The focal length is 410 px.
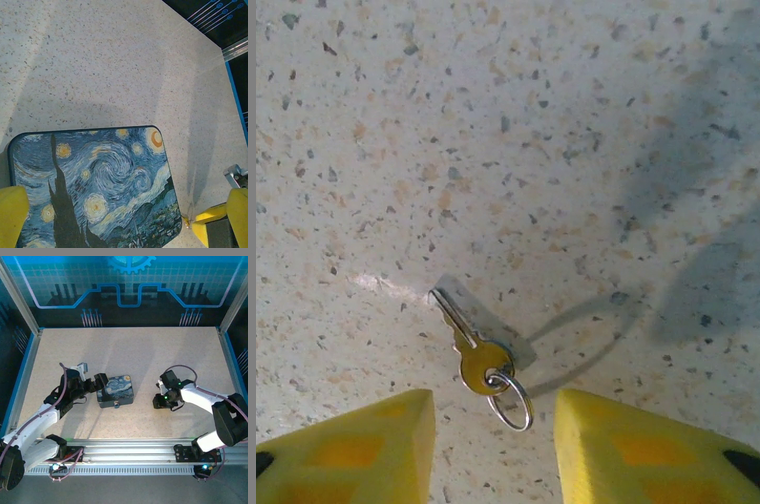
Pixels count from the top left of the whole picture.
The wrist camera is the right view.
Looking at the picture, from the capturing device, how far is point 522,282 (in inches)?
3.76

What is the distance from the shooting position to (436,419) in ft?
0.371

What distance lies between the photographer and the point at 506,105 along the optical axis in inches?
3.38

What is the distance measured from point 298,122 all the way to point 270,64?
0.015 metres

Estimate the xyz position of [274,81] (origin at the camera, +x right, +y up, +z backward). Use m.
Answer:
(-0.058, 0.042, -0.098)

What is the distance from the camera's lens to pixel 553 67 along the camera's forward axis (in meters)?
0.082

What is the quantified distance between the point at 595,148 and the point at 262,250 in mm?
95

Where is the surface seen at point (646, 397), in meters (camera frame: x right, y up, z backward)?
(0.032, -0.033, -0.095)

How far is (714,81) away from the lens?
0.247ft

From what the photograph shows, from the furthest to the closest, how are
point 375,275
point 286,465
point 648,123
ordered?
point 375,275 > point 648,123 > point 286,465

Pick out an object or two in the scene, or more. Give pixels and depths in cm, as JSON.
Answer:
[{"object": "key", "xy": [477, 356], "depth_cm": 10.2}]

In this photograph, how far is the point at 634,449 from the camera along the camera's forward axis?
0.073 m

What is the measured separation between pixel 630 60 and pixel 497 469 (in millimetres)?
105

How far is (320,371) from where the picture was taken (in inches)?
4.73

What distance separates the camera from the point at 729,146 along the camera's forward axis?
78mm

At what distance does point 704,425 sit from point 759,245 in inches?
1.67

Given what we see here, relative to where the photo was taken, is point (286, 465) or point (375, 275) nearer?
point (286, 465)

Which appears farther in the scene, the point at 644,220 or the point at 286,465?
the point at 644,220
